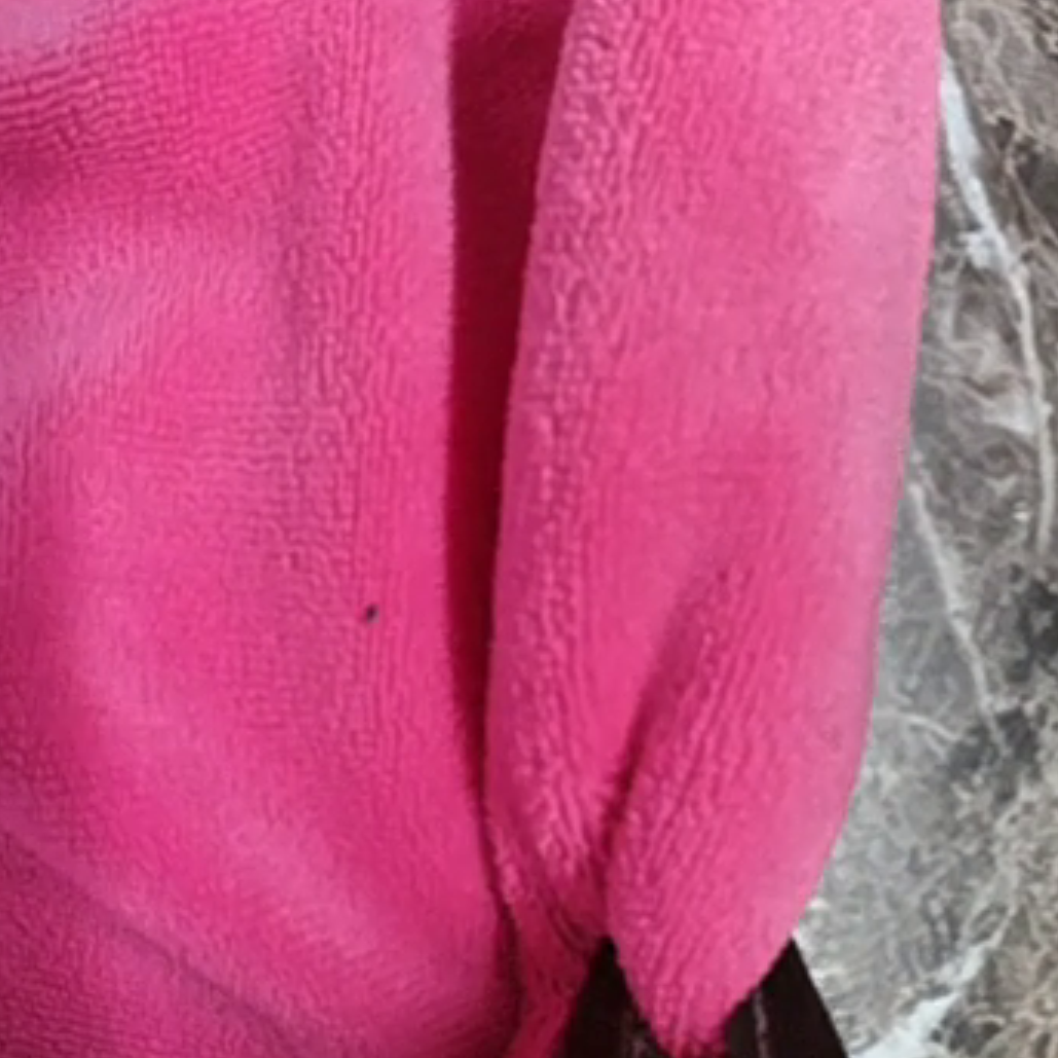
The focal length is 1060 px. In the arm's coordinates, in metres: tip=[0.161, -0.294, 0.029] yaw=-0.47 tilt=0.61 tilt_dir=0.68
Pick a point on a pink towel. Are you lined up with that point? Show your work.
Pink towel: at (313, 384)
Going straight down, the gripper lands at: (653, 908)
Gap right in the image ≈ -0.035 m
Gap up in the image ≈ 0.056 m
Image right, in the arm's axes = (cos(yaw), sin(yaw)) = (cos(-0.47), sin(-0.47)) = (0.892, -0.453)
Image up, in the arm's axes = (-sin(yaw), cos(yaw)) = (0.453, 0.892)
Move = gap right × image right + gap up × image up = -0.035 × (0.892, -0.453) + 0.056 × (0.453, 0.892) = (-0.006, 0.066) m
New position = tip + move = (0.161, -0.294) + (-0.006, 0.066) = (0.155, -0.228) m
Length of the move = √((-0.006)² + 0.066²) = 0.066 m
Lined up (within 0.02 m)? 0.066 ≥ 0.02, so no
